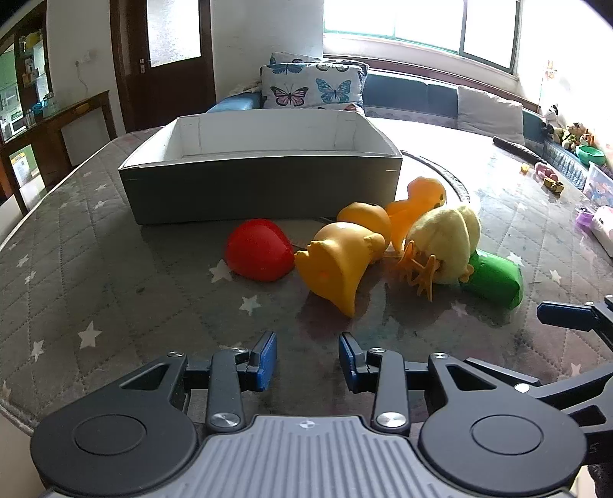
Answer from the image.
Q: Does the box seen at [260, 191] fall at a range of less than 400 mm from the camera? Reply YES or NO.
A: YES.
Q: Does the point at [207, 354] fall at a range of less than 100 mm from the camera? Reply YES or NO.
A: NO.
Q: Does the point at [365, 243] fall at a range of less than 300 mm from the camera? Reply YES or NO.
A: YES.
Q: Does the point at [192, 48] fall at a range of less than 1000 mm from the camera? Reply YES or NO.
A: NO.
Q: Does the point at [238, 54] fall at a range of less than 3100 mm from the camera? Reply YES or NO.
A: YES.
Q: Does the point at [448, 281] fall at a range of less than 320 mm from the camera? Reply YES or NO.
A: YES.
